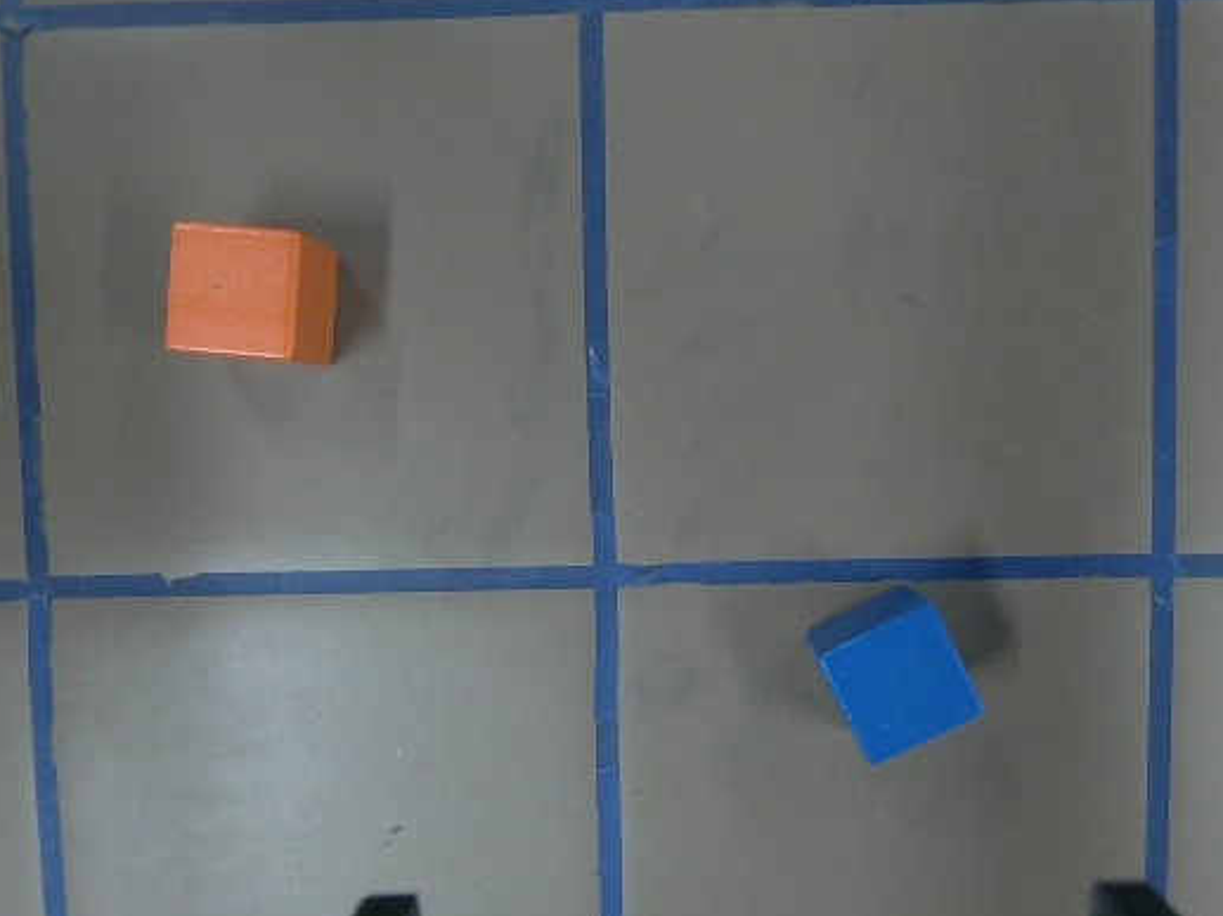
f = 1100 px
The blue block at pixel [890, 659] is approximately 4.9 centimetres in width.
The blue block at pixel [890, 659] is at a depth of 42.3 centimetres.
